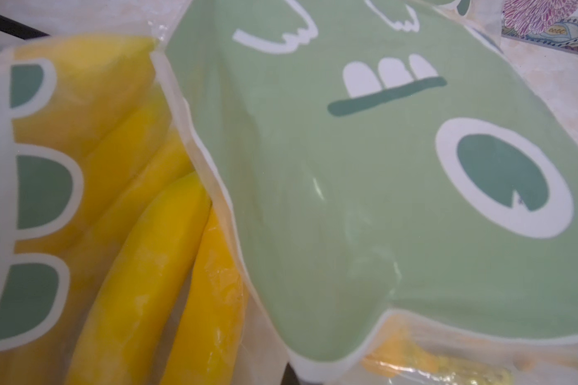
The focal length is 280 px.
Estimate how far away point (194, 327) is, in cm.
14.0
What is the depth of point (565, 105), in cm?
31.2
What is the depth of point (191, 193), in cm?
15.2
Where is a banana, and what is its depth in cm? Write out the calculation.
Pixel: (199, 368)
Opposite edges: (181, 317), (241, 335)
Span in the image = sqrt((241 - 181)^2 + (335 - 317)^2) = 63 px
Real span: about 3.2 cm
Depth = focal length * real span / span in the image = 280 * 3.2 / 63 = 14.2 cm
